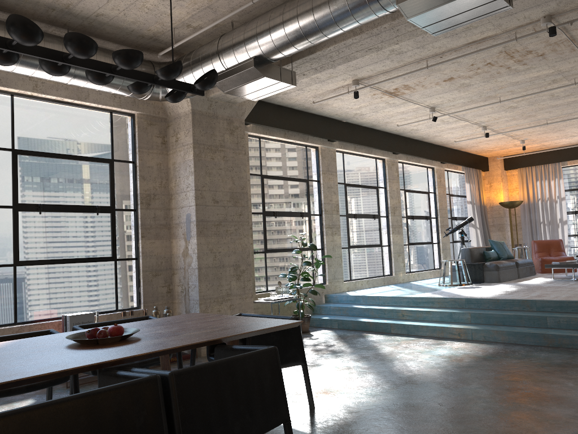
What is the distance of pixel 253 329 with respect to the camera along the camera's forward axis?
328cm

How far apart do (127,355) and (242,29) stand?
3.58m

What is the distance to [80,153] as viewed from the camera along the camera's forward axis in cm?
601

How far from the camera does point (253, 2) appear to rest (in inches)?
184

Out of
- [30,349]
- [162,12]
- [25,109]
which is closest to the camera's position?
[30,349]

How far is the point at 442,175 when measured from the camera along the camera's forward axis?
1270cm

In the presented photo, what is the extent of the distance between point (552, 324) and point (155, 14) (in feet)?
18.9

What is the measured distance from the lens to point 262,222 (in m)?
8.10

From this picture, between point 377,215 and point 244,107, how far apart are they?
455 cm

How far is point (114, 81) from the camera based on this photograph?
5597mm

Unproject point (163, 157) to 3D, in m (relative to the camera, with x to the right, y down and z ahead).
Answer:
(-1.69, -0.80, 6.77)

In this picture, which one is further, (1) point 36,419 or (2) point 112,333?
(2) point 112,333

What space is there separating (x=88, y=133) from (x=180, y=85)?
9.40 feet

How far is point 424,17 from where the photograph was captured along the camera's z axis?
3.99 meters

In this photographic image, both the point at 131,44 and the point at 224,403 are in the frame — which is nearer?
the point at 224,403

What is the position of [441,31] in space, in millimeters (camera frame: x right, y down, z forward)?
(1303, -1578, 4273)

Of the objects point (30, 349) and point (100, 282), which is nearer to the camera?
point (30, 349)

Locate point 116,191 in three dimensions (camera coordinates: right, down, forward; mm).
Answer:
(-2171, -316, 6301)

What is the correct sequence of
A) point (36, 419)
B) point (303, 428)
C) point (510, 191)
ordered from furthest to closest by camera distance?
1. point (510, 191)
2. point (303, 428)
3. point (36, 419)

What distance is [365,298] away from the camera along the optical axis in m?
8.34

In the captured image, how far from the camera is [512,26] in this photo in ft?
18.6

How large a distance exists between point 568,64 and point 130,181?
6.23 m

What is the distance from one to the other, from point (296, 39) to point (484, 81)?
13.5 ft
